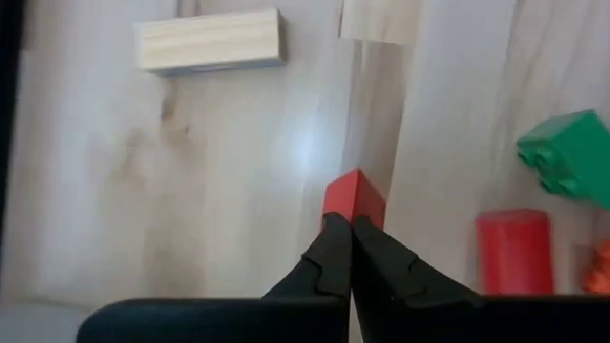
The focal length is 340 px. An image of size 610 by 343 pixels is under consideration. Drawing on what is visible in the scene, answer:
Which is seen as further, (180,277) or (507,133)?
(180,277)

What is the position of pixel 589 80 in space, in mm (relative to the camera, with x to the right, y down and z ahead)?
(135, -43, 155)

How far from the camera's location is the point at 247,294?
0.615ft

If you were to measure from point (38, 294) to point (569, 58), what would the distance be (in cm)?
32.1

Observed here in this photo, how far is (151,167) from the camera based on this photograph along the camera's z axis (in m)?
0.195

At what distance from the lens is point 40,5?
204 millimetres

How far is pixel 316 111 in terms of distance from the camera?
17.8 cm

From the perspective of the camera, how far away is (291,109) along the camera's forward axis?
18.0 cm

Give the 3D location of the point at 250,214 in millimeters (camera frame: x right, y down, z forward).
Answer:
(-29, 23, 186)

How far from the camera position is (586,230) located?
15.7cm

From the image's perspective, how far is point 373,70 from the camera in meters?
0.173

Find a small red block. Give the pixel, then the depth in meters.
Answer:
[355,199], 0.111 meters

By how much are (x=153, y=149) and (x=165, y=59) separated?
0.167ft

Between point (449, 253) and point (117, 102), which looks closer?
point (449, 253)

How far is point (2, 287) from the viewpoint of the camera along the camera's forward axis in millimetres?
214

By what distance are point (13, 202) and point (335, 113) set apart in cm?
20.4

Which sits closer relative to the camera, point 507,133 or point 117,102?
point 507,133

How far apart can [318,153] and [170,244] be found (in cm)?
9.9
